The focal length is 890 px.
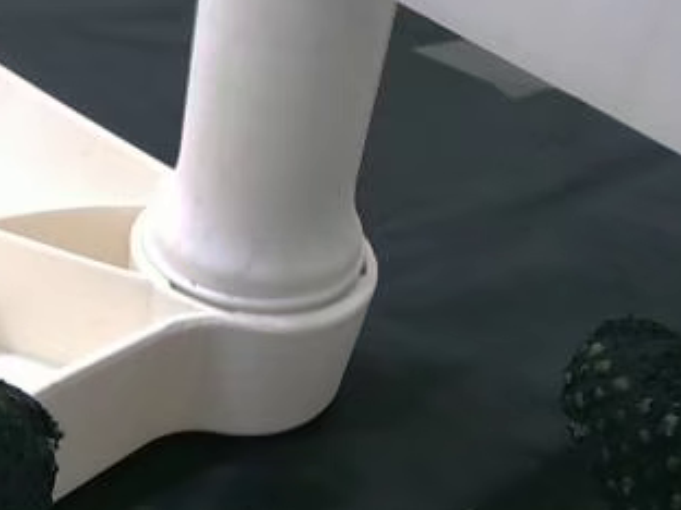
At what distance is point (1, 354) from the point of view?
0.590ft

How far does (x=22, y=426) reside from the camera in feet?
0.30

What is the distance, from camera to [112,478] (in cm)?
17.3

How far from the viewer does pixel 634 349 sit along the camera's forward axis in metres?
0.10

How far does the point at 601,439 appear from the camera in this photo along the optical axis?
0.10m

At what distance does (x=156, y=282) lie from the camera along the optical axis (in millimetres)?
170

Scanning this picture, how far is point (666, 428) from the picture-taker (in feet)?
0.27

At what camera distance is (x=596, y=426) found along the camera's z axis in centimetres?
9.5
